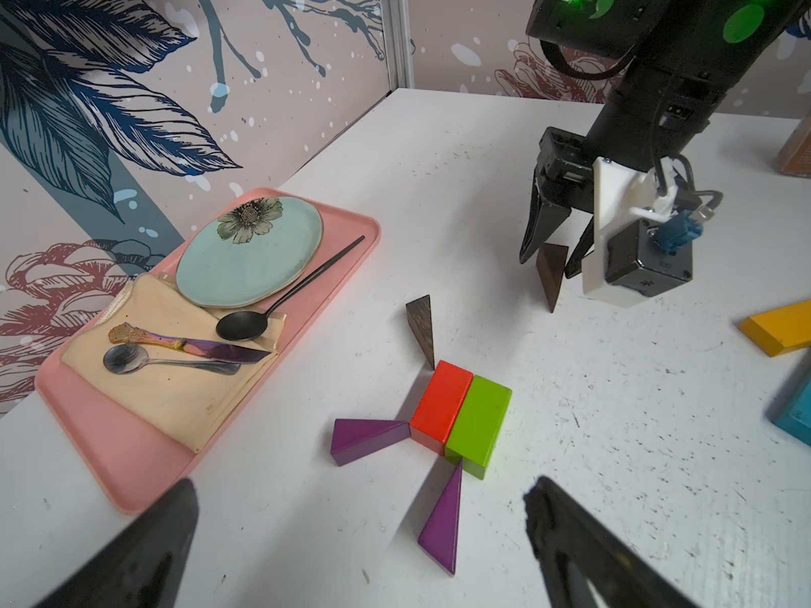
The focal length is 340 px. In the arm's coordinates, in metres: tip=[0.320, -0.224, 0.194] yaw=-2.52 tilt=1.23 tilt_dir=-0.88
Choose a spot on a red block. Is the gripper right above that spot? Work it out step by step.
Red block: pixel (439, 408)
Spot straight below the gripper: (420, 578)
Gap right in the image: about 0.029 m
Gap up in the image: about 0.094 m
Image right, in the arm's axes = (cos(yaw), sin(yaw)) = (cos(-2.52), sin(-2.52)) = (-0.813, -0.582)
Image up, in the arm's axes = (-sin(yaw), cos(yaw)) = (0.582, -0.813)
Move = gap right * image right + gap up * image up = 0.029 * (-0.813, -0.582) + 0.094 * (0.582, -0.813) = (0.031, -0.093) m
Goal = tip + move = (0.320, -0.224) + (0.031, -0.093) = (0.351, -0.317) m
Length of the move = sqrt(0.031^2 + (-0.093)^2) = 0.098 m
Lined up (within 0.02 m)? 0.098 >= 0.02, so no
